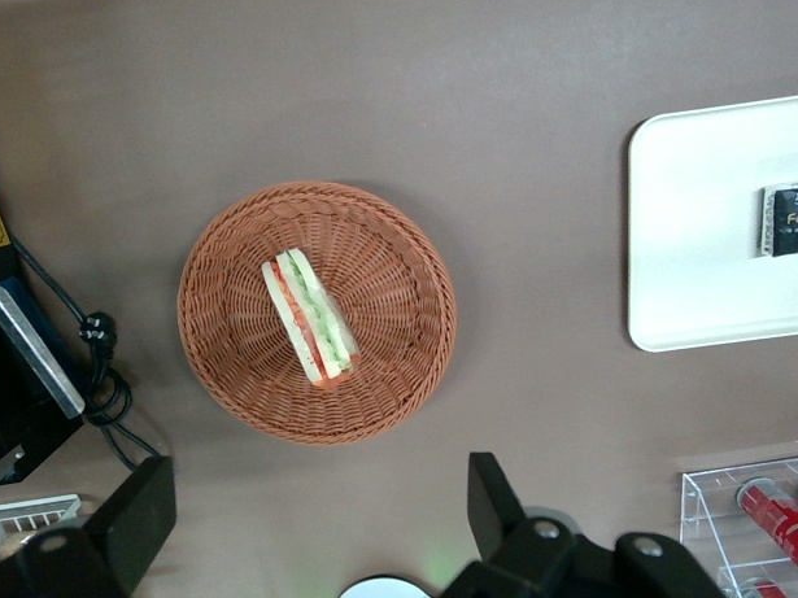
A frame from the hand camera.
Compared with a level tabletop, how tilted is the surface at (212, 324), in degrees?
60°

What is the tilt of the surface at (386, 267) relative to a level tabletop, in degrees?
2°

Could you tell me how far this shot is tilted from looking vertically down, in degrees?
18°

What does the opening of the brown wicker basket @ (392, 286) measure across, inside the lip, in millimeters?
276 millimetres

